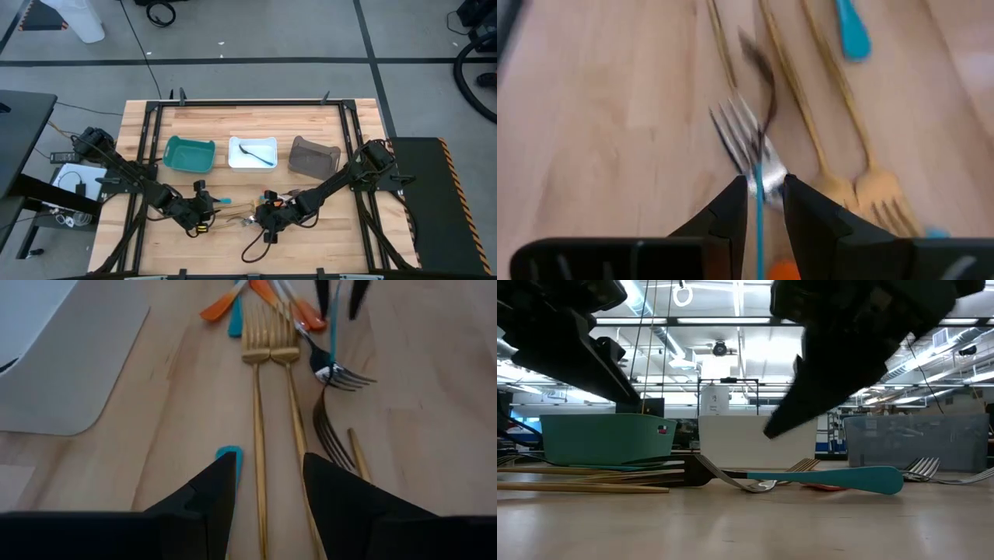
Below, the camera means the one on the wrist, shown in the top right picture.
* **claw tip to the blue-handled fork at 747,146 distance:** 2.1 in.
